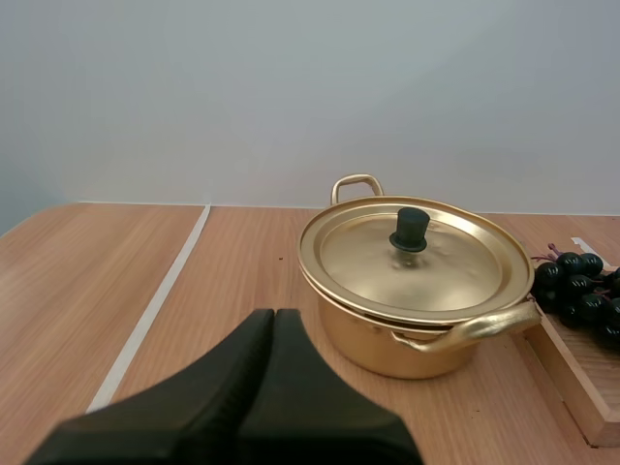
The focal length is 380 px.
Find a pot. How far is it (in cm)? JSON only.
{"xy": [417, 280], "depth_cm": 25.0}
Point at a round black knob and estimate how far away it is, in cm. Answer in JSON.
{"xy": [414, 220], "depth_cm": 26.6}
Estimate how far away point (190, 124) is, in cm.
44.3
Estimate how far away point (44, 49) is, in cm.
40.2
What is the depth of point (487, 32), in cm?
38.3
